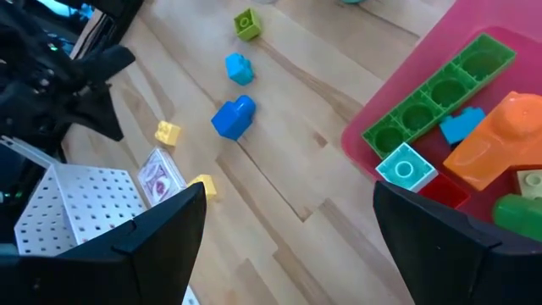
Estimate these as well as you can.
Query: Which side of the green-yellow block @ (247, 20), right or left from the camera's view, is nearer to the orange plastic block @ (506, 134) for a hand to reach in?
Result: right
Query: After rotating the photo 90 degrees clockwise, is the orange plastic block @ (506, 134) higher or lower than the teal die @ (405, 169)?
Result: lower
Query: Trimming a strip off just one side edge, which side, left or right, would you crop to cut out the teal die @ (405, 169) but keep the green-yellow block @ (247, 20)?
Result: right
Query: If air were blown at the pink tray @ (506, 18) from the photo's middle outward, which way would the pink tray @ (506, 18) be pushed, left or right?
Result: right
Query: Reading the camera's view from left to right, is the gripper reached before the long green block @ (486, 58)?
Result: yes
